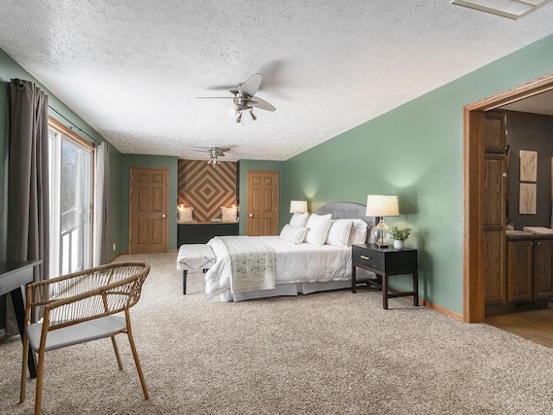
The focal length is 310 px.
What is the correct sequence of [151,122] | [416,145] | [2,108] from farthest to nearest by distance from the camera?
[151,122] → [416,145] → [2,108]

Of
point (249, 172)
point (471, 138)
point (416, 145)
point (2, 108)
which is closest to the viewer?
point (2, 108)

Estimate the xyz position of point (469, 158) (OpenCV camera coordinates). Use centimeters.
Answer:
(192, -48, 312)

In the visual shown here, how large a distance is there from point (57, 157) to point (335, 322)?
3902 mm

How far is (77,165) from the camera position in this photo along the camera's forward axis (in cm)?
493

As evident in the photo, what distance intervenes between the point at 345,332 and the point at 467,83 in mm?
2701

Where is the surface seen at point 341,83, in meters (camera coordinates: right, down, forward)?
(0.68, -1.30, 3.28)

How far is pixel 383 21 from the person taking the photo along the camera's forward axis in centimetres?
219

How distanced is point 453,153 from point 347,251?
1788 mm

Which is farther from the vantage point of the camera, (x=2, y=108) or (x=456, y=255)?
(x=456, y=255)

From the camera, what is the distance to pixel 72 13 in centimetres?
206

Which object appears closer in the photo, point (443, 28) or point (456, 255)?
point (443, 28)

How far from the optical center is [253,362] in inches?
91.3

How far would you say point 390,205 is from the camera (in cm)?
378

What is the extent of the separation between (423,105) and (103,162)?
512 centimetres

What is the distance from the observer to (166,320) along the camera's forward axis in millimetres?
3172

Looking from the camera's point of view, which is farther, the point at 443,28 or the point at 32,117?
the point at 32,117

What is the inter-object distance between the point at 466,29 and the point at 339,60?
0.96m

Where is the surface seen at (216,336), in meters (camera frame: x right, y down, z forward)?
(-0.53, 1.15, 2.78)

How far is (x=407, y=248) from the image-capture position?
3825 mm

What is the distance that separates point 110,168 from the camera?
21.3 feet

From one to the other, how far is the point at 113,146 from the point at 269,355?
5.98 metres

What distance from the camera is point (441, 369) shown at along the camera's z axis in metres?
2.21
